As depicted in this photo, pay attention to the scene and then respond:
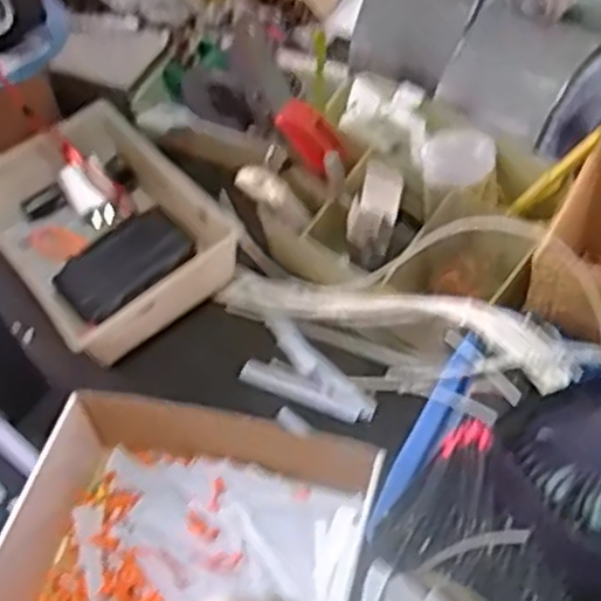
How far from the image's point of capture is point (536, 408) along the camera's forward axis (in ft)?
1.684

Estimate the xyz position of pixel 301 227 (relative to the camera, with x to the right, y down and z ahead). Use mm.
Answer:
(1, -61, 720)

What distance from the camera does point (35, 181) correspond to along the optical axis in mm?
844

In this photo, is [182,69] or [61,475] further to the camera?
[182,69]

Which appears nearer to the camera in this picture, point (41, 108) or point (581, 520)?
point (581, 520)

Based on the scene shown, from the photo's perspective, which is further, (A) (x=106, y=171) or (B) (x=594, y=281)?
(A) (x=106, y=171)

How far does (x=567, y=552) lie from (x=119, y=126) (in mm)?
611

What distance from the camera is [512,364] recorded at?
1.886 feet

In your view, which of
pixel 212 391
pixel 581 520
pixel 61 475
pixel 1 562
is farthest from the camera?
pixel 212 391

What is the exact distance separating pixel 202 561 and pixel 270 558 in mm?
49

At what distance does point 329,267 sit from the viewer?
2.443 ft

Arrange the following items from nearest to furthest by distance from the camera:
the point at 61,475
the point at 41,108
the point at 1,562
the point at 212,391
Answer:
1. the point at 1,562
2. the point at 61,475
3. the point at 212,391
4. the point at 41,108

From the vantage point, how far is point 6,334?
0.782 meters

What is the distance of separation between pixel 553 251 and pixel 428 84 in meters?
0.226

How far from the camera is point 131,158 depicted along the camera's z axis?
86.8 centimetres

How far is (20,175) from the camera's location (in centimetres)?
84.0

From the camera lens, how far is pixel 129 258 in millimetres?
789

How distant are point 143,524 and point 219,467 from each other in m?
0.071

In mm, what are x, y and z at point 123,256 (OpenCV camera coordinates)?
(-164, -40, 792)

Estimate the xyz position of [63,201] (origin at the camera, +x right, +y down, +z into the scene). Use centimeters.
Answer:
(-23.5, -9.7, 85.7)

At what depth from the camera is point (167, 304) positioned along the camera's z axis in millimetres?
739

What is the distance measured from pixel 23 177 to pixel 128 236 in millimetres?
128

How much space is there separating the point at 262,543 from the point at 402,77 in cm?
42.6
